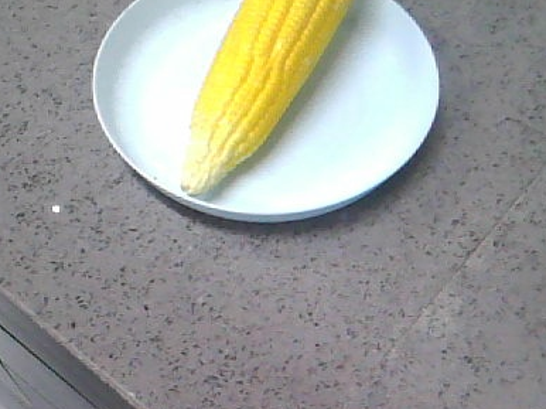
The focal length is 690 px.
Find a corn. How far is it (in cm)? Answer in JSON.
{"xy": [282, 31], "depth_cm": 34.9}
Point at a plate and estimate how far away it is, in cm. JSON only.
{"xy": [359, 116], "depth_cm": 38.5}
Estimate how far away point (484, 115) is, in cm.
38.9
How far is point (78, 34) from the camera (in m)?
0.419
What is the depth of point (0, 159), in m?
0.375
